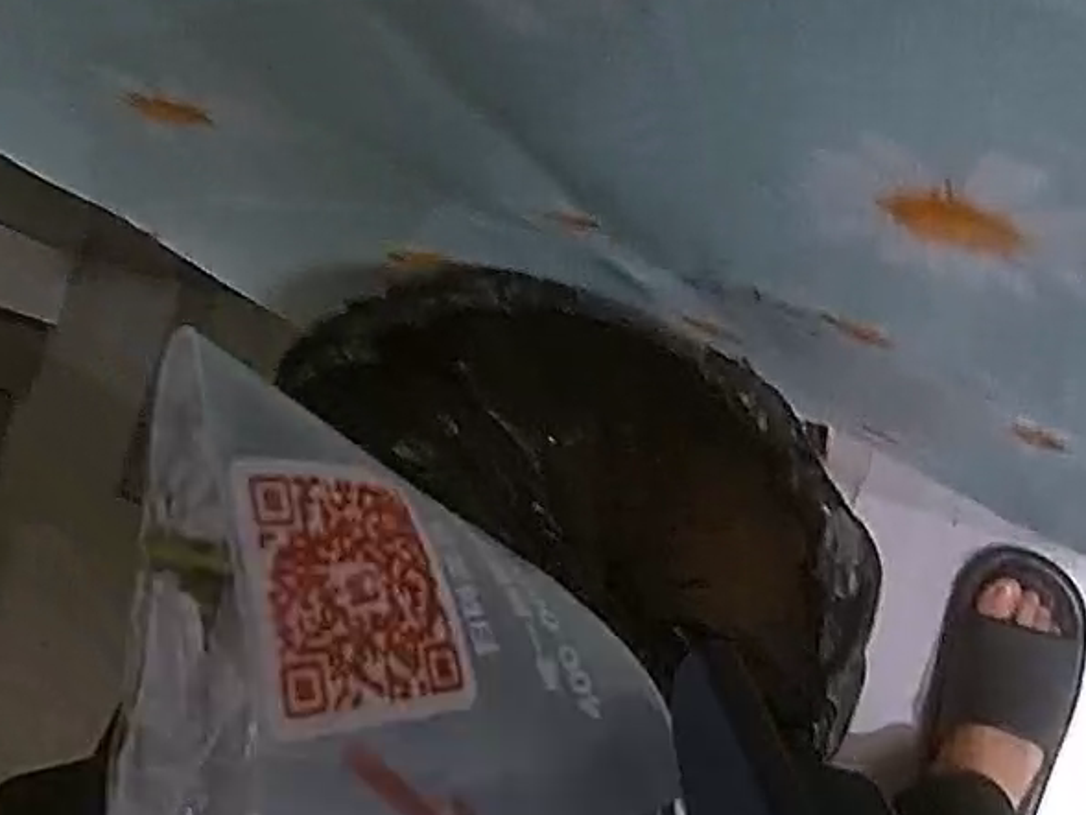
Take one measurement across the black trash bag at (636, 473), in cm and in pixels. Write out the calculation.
Real size ≈ 20.4 cm
Endpoints: (397, 286), (863, 650)
Size in pixels = √((863 - 397)² + (650 - 286)²) = 591 px
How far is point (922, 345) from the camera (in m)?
0.24
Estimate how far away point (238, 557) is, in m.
0.08
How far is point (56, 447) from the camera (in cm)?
106.8
